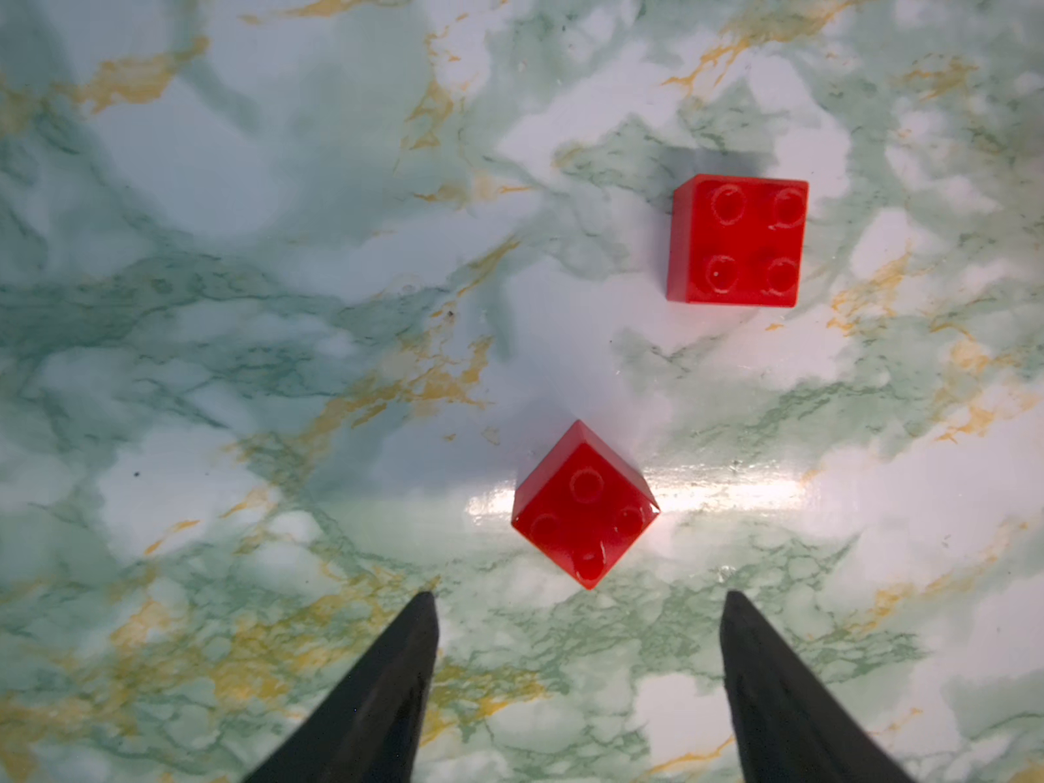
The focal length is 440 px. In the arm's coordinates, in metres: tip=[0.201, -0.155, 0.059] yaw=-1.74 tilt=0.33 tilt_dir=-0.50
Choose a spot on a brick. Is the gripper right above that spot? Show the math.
Brick: pixel (585, 506)
Going straight down, the gripper lands at: (558, 544)
Error right in the image ≈ 0.008 m
Error up in the image ≈ 0.009 m
Image right, in the arm's axes = (cos(yaw), sin(yaw)) = (cos(-1.74), sin(-1.74)) = (-0.168, -0.986)
Image up, in the arm's axes = (-sin(yaw), cos(yaw)) = (0.986, -0.168)
Move = error right × image right + error up × image up = 0.008 × (-0.168, -0.986) + 0.009 × (0.986, -0.168) = (0.008, -0.009) m
Target = tip + move = (0.201, -0.155) + (0.008, -0.009) = (0.209, -0.164) m
Distance to move = √(0.008² + (-0.009)²) = 0.012 m
Lined up (within 0.02 m)? 0.012 < 0.02, so yes
